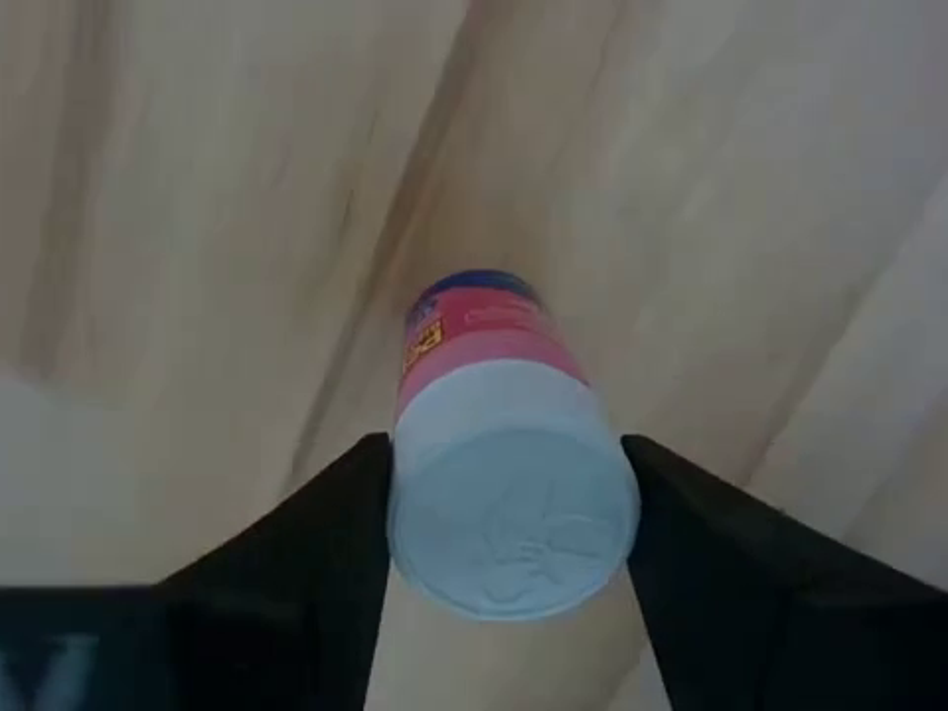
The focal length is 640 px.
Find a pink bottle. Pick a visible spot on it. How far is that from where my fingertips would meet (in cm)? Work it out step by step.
Where the fingertips would meet: pixel (513, 473), depth: about 11.0 cm
Pink bottle: pixel (498, 445), depth: about 8.6 cm
Ahead = object depth - fingertip depth = 8.6 - 11.0 = -2.4 cm
Right of the fingertips: about -0.4 cm
Down from the fingertips: about -0.8 cm
Distance = sqrt(ahead^2 + right^2 + down^2) = sqrt((-2.4)^2 + (-0.4)^2 + (-0.8)^2) = 2.6 cm
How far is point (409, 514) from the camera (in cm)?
8.8
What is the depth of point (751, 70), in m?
0.160
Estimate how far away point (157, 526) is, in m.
0.180
